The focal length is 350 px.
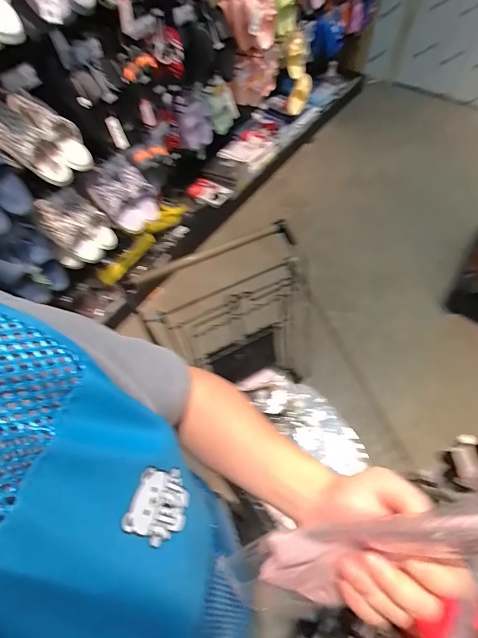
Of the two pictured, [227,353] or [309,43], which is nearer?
[227,353]

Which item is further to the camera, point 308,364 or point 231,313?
point 308,364

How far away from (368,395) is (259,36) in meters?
1.775

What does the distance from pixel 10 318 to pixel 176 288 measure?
1561 mm

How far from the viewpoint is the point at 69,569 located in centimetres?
20.3

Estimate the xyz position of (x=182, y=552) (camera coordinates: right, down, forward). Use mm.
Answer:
(-46, 192, 288)

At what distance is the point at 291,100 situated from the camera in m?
2.093

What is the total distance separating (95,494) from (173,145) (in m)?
1.677

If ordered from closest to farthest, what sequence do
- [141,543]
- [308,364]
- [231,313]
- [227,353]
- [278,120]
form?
[141,543], [231,313], [227,353], [308,364], [278,120]

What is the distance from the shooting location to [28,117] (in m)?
0.994

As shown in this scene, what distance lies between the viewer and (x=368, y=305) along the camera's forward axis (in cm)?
166.5

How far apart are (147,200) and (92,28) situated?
51.6 centimetres

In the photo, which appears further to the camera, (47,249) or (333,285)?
(333,285)

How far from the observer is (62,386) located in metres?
0.228

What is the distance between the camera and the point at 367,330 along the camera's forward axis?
1698mm

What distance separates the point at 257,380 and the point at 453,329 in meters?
1.080

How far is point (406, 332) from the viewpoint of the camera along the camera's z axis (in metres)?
1.650

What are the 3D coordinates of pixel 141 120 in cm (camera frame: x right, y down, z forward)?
(-35.4, -72.4, 128.9)

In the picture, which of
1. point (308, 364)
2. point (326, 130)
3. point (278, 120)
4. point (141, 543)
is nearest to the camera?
point (141, 543)

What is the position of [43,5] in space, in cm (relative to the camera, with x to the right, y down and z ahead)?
(-46.6, -74.5, 84.4)

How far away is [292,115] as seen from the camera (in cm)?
216.2

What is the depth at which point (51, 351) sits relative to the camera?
0.753ft

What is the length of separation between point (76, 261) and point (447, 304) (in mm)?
1659
